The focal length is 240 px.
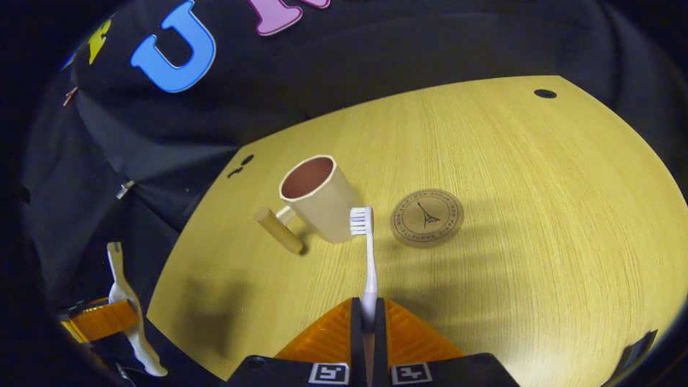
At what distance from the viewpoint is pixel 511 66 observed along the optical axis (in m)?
0.404

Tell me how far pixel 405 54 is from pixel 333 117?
30.4cm

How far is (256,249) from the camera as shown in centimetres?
39.7

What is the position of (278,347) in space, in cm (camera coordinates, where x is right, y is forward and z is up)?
(-8.9, 23.1, -22.2)

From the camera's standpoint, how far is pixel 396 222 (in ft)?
0.982

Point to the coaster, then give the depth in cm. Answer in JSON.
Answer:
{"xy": [427, 217], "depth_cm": 28.1}

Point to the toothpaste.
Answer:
(147, 353)

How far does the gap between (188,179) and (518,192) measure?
1088 millimetres

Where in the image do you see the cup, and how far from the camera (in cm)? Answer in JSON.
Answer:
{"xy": [317, 199], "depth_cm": 26.4}

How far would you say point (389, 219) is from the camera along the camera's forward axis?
12.13 inches

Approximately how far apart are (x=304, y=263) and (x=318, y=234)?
0.055m

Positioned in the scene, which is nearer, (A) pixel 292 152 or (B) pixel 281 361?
(B) pixel 281 361

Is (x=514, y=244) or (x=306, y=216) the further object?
(x=306, y=216)

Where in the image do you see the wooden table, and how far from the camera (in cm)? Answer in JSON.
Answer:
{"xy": [546, 224], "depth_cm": 18.6}

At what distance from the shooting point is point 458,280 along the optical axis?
0.669 feet

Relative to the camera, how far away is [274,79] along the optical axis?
0.542m

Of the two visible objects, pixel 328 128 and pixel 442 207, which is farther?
pixel 328 128

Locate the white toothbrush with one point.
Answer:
(368,253)

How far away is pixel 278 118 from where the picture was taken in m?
0.675

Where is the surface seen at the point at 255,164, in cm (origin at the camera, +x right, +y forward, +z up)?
(-27.3, 68.0, 10.2)

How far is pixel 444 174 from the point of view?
1.047 ft

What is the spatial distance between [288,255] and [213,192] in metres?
0.523
